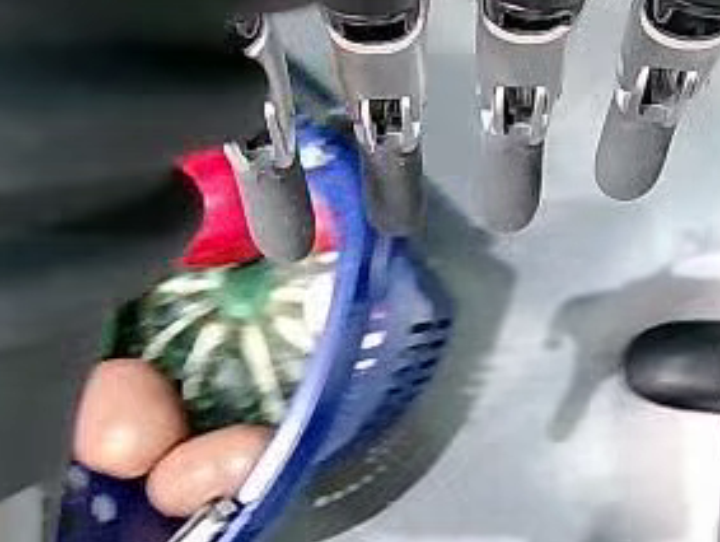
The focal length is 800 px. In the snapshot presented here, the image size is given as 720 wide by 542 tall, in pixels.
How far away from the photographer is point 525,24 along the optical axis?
5.80 inches

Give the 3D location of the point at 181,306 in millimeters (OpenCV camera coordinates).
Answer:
(-125, 27, 586)

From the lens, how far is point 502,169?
0.184 meters

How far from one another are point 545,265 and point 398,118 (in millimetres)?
544

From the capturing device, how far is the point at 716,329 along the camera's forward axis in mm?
573

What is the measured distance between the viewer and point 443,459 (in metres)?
0.713

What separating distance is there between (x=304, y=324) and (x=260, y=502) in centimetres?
22.2

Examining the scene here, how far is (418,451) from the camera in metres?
0.725

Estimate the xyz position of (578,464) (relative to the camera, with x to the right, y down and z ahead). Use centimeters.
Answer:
(18.5, 16.3, 66.3)

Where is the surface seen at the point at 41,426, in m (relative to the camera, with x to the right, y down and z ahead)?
(-0.024, 0.012, 0.061)

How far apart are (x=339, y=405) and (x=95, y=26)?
304mm

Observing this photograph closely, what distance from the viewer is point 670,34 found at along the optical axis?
0.133m

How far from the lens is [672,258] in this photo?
0.650 metres

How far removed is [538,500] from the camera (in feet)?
2.210

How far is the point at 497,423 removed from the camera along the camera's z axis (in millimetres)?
696

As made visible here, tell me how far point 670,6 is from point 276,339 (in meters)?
0.461
